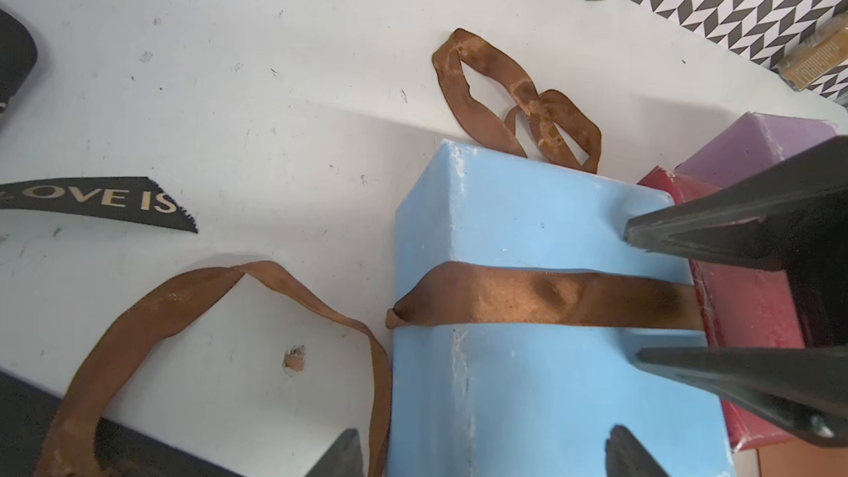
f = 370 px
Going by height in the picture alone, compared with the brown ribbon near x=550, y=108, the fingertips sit lower.
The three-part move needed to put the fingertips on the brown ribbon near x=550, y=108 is 0.081 metres right, 0.022 metres up and 0.254 metres forward.
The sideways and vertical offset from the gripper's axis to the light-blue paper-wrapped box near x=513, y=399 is 0.020 metres right and 0.022 metres down.
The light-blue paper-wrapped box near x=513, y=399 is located 0.040 metres from the end effector's fingertips.
